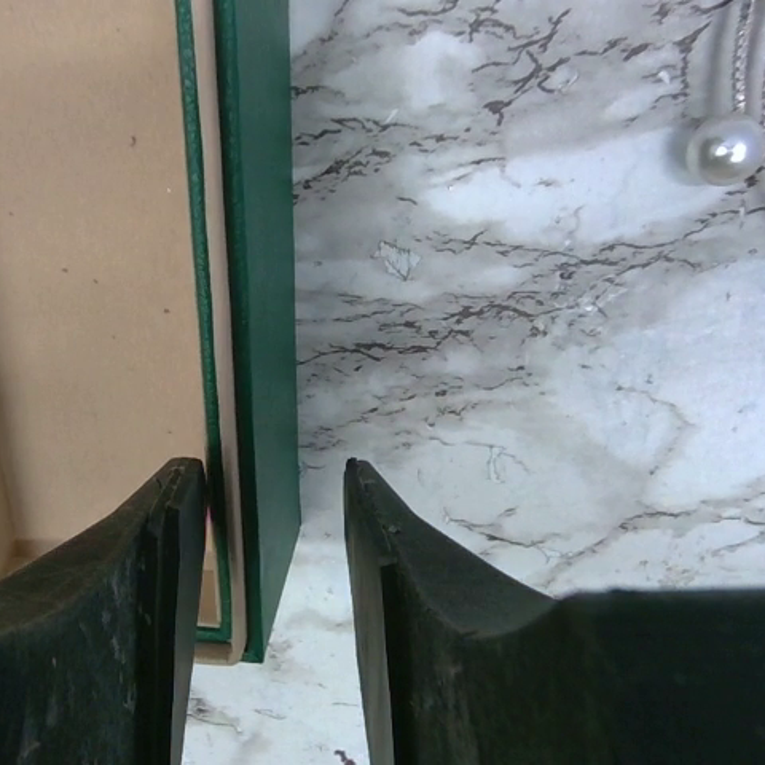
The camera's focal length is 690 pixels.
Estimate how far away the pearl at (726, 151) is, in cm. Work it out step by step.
Actual span: about 1.4 cm
Endpoints: (726, 115), (726, 184)
Span in pixels = 184 - 115 = 69 px
Distance from the camera = focal length * actual span / span in pixels = 690 * 1.4 / 69 = 14.0 cm
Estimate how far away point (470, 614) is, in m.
0.069
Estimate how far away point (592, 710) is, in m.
0.033
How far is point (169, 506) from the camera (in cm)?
11.4
